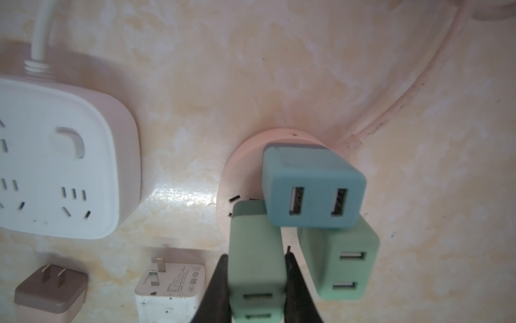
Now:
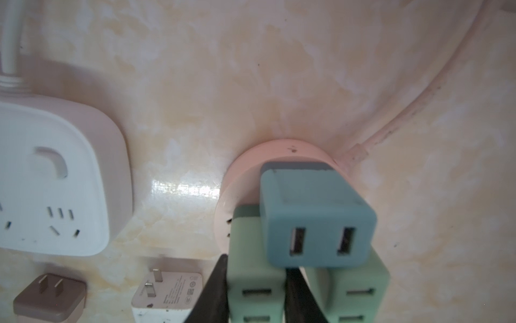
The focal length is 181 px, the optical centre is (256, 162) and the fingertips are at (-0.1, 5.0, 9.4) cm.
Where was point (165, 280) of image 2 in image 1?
[168, 270]
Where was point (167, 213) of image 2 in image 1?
[173, 201]
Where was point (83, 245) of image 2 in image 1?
[93, 227]
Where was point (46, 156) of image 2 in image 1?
[67, 135]
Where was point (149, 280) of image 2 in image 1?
[153, 269]
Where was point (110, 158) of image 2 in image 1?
[124, 141]
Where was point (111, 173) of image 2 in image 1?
[124, 155]
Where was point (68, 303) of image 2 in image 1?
[69, 293]
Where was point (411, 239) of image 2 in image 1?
[407, 229]
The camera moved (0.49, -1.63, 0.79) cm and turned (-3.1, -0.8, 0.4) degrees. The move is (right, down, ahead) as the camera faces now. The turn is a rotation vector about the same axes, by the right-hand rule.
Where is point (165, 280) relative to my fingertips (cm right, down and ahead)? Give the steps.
Match in image 1: (168, 270)
Lens distortion: small
Corrected for the turn = (168, 270) rotated by (3.1, 0.8, -0.4) degrees = (174, 257)
Parallax in y = 257 - 280 = -23 px
Pixels from centre = 257 - 162 = 95 px
Depth = (focal length * move down - pixels from centre * move ahead) / parallax = (181 * (-1.63) - 95 * 0.79) / (-23) = (-295.03 - 75.05) / (-23) = -370.08 / (-23) = 16.1 cm
Right of the camera ~ -8.1 cm
Down from the camera ~ 9.9 cm
From the fingertips = (right, down, depth) - fingertips = (-8.1, 9.9, 16.1) - (-0.1, 5.0, 9.4) = (-8.0, 4.9, 6.7) cm
Between the fingers? no
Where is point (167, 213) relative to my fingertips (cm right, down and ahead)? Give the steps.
Match in image 1: (173, 201)
Lens distortion: small
Corrected for the turn = (173, 201) rotated by (3.1, 0.8, -0.4) degrees = (177, 191)
Parallax in y = 191 - 213 = -22 px
Pixels from centre = 191 - 162 = 29 px
Depth = (focal length * move down - pixels from centre * move ahead) / parallax = (181 * (-1.63) - 29 * 0.79) / (-22) = (-295.03 - 22.91) / (-22) = -317.94 / (-22) = 14.5 cm
Right of the camera ~ -7.1 cm
Down from the camera ~ 3.8 cm
From the fingertips = (right, down, depth) - fingertips = (-7.1, 3.8, 14.5) - (-0.1, 5.0, 9.4) = (-7.0, -1.2, 5.1) cm
Between the fingers? no
